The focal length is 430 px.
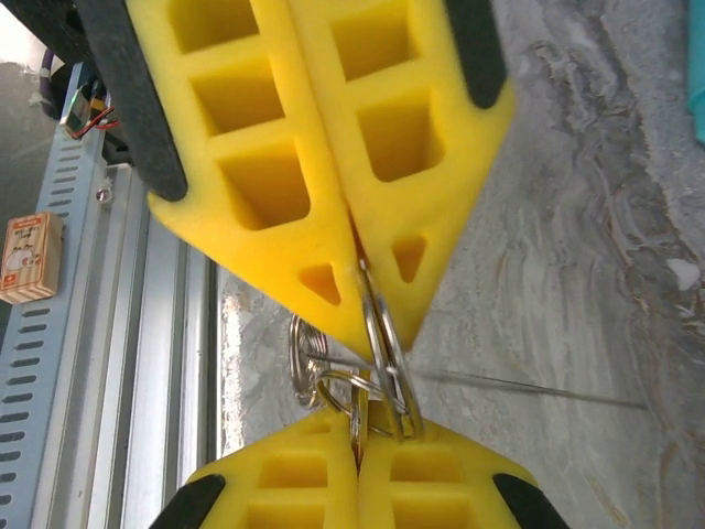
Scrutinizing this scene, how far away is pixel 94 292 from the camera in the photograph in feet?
0.932

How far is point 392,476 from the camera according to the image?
0.238 ft

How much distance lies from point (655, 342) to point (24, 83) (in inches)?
20.77

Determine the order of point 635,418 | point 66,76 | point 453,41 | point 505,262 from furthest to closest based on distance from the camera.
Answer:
point 66,76
point 505,262
point 635,418
point 453,41

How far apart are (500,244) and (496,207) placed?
29mm

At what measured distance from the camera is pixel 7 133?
354 millimetres

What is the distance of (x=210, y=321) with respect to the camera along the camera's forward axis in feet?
0.889

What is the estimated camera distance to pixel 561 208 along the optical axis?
0.291 m

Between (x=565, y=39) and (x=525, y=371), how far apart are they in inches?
11.57

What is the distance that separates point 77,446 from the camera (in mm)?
241

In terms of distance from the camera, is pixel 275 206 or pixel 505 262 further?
pixel 505 262

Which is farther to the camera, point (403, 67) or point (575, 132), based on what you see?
point (575, 132)

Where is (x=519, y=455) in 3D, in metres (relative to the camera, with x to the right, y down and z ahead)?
(0.087, 0.101, 0.226)

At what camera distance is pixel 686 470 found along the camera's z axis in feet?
0.715

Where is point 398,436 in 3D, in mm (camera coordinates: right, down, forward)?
(8, 29, 73)

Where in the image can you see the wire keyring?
(380,331)

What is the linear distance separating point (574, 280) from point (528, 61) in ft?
0.660

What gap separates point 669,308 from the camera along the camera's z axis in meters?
0.256
